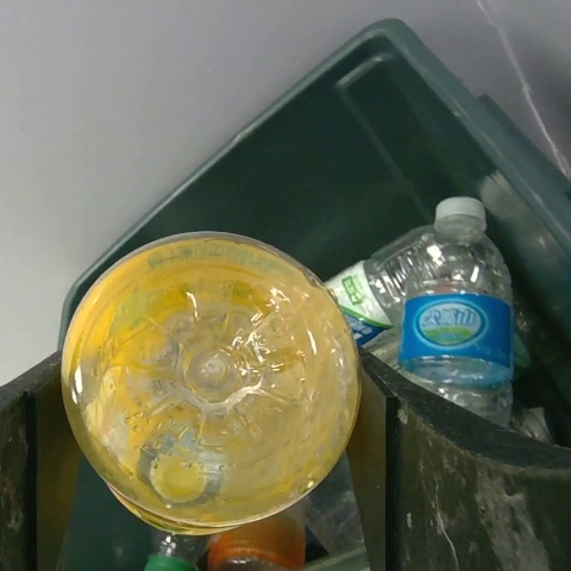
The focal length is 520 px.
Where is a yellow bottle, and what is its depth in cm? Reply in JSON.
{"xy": [208, 369], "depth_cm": 11.1}
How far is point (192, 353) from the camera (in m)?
0.112
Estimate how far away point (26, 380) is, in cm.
11.3
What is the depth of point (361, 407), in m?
0.120
